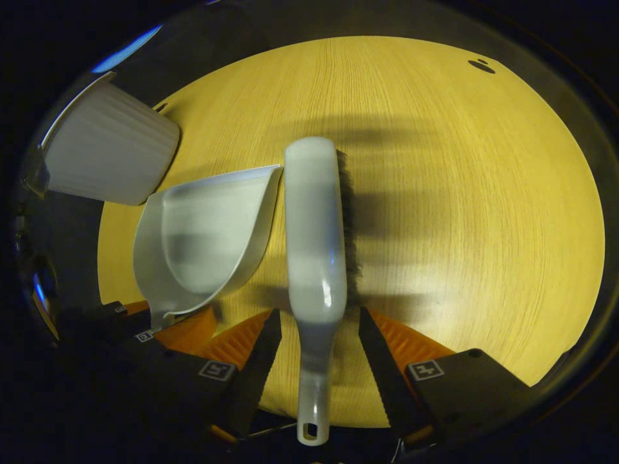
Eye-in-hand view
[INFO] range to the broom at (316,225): 11cm
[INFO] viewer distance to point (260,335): 10cm
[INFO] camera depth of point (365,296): 15cm
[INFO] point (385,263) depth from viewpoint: 14cm
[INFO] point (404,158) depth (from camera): 15cm
